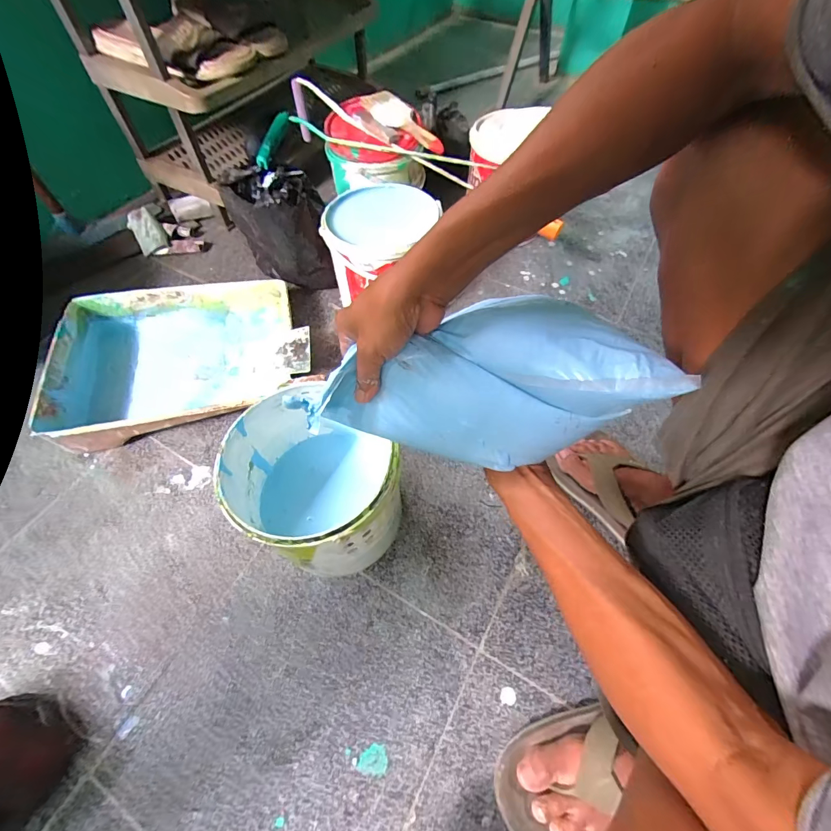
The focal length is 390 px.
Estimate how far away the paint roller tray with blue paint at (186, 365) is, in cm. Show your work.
Edge pixels: (37, 380), (310, 352)
Actual span ≈ 45.5 cm
Span in pixels = sqrt((310 - 37)^2 + (380 - 352)^2) = 274 px
Distance = focal length * actual span / span in pixels = 390 * 45.5 / 274 = 64.8 cm
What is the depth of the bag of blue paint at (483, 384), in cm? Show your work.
Edge pixels: (317, 416), (697, 377)
Actual span ≈ 30.9 cm
Span in pixels = sqrt((697 - 317)^2 + (416 - 377)^2) = 382 px
Distance = focal length * actual span / span in pixels = 390 * 30.9 / 382 = 31.5 cm
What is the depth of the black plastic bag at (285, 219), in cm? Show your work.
Edge pixels: (287, 166), (287, 283)
Actual span ≈ 21.8 cm
Span in pixels = 283 - 166 = 117 px
Distance = focal length * actual span / span in pixels = 390 * 21.8 / 117 = 72.7 cm
